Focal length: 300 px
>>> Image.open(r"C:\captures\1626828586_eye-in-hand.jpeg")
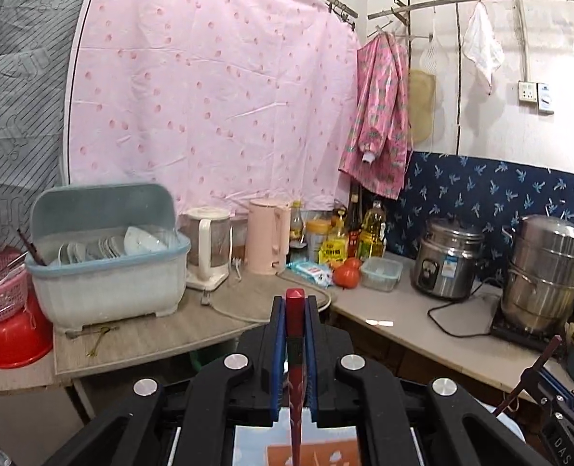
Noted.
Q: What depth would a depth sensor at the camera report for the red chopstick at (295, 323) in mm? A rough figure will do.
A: 112 millimeters
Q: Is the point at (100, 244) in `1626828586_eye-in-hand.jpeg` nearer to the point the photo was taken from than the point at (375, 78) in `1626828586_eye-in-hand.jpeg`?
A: yes
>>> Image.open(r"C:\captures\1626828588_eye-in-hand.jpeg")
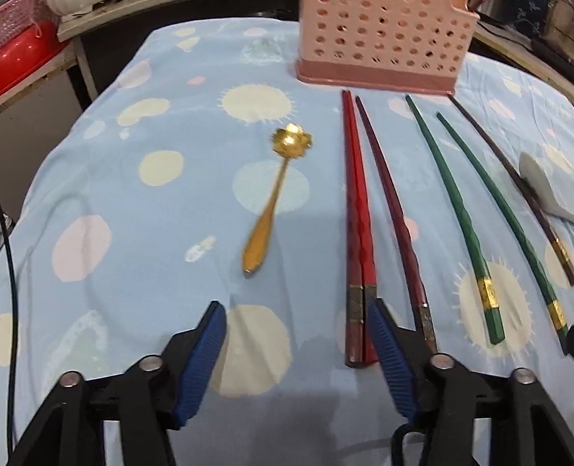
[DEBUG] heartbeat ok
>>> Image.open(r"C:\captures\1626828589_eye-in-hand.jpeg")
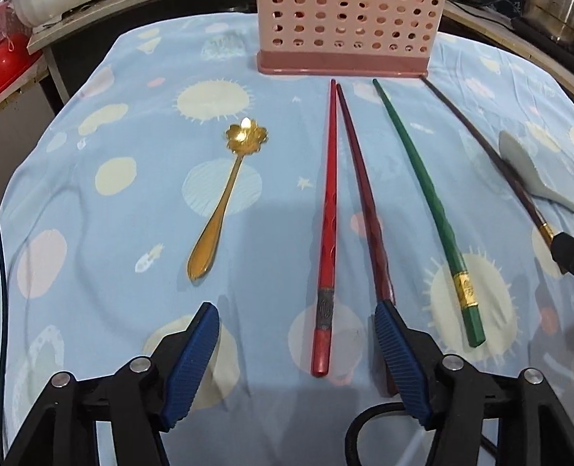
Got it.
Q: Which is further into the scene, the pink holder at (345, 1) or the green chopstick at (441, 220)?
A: the pink holder
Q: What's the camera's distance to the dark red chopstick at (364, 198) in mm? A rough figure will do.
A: 167 millimeters
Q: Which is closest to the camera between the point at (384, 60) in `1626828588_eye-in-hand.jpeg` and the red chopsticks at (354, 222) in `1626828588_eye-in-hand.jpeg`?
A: the red chopsticks at (354, 222) in `1626828588_eye-in-hand.jpeg`
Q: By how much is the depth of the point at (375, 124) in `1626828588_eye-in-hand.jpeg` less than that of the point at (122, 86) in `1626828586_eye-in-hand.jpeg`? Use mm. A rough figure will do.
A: 436 millimeters
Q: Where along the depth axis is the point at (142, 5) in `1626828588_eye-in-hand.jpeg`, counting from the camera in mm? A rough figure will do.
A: 375 millimeters
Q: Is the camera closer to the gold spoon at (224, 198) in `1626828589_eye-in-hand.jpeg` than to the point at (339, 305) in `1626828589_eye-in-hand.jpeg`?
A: no
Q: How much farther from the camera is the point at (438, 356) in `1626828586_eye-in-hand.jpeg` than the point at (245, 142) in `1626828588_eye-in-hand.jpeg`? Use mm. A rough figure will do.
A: 426 millimeters
